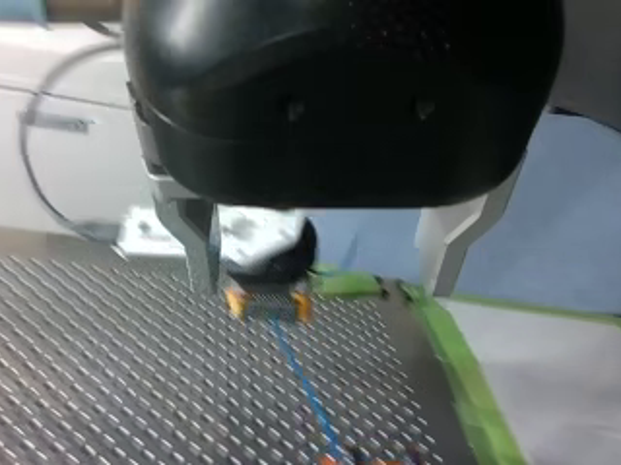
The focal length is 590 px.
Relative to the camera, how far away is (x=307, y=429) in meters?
0.462

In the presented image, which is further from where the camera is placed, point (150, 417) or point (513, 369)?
point (513, 369)

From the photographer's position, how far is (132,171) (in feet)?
3.532

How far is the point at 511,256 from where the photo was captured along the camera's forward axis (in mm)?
843

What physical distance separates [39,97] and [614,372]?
0.955m

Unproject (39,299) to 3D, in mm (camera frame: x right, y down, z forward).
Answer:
(-249, 62, 531)

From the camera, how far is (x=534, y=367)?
62.4cm

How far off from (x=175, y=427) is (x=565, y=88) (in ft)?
3.525

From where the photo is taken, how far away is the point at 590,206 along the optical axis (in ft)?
3.094

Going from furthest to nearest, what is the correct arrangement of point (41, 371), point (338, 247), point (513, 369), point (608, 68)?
point (608, 68) → point (338, 247) → point (513, 369) → point (41, 371)

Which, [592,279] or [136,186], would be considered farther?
[136,186]

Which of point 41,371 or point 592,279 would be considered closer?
point 41,371

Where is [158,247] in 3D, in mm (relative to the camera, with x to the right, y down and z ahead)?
(-82, 8, 315)

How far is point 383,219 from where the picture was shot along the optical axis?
0.862m

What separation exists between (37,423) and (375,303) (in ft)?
1.229

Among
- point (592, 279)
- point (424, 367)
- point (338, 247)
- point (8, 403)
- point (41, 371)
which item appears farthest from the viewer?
point (592, 279)

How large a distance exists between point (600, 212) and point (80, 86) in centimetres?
88.1

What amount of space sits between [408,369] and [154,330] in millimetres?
241

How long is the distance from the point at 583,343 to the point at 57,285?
1.899 feet

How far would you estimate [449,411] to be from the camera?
1.702 feet

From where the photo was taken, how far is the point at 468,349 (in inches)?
24.34

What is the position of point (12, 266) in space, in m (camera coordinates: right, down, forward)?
(-0.294, 0.033, 0.568)

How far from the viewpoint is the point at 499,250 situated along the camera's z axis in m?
0.846
